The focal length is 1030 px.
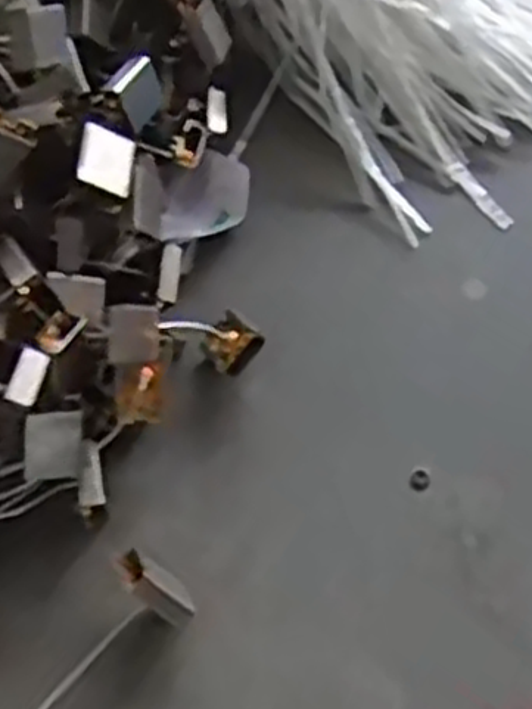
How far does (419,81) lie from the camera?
57.6cm

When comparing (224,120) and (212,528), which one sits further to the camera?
(224,120)

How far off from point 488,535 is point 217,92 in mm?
273

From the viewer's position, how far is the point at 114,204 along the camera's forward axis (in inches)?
18.37

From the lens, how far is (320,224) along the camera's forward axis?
1.840 ft

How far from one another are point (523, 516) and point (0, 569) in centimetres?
24.7

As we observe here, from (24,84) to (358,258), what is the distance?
19.9 centimetres

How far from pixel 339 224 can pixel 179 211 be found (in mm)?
89

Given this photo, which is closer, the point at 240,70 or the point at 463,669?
the point at 463,669

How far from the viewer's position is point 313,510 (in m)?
0.50

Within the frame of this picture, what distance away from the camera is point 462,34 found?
571 mm

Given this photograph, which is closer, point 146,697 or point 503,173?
point 146,697

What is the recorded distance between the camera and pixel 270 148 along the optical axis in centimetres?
57.8

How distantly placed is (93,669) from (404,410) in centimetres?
18.8

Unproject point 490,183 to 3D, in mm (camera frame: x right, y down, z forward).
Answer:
(125, -96, 570)

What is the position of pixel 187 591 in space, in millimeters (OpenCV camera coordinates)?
(-36, 106, 483)

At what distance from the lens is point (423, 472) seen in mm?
508

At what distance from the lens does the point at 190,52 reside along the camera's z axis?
52.8cm

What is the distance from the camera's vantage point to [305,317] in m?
0.53

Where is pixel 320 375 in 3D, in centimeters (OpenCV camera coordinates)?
(2.7, 1.0, 52.3)

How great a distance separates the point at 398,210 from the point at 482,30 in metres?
0.12
